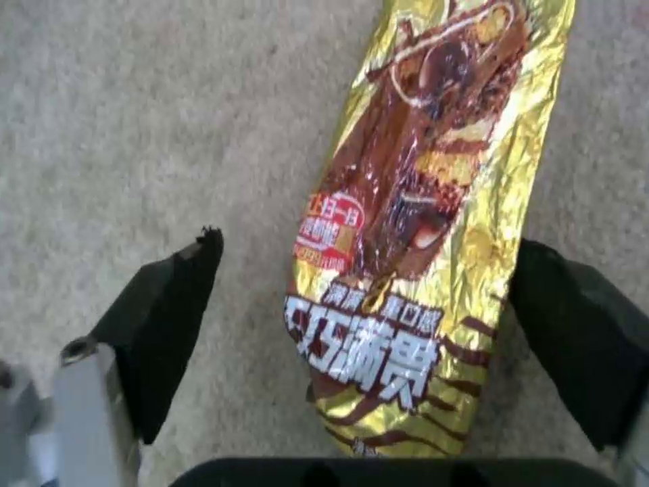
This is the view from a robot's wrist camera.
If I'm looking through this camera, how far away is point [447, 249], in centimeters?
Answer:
approximately 9.3 centimeters
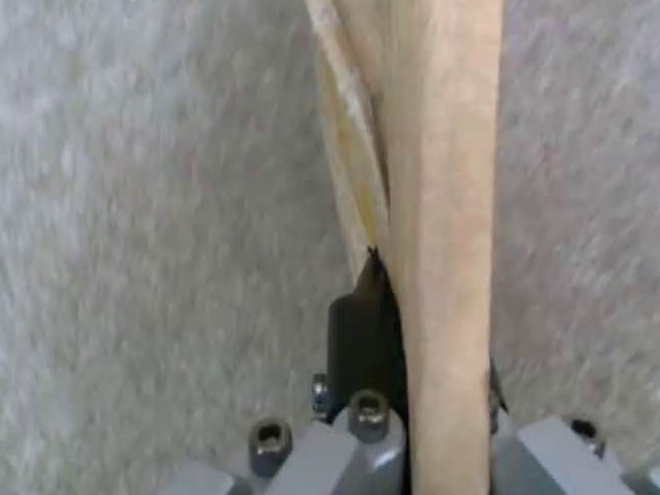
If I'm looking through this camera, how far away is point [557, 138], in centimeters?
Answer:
approximately 16.1 centimeters
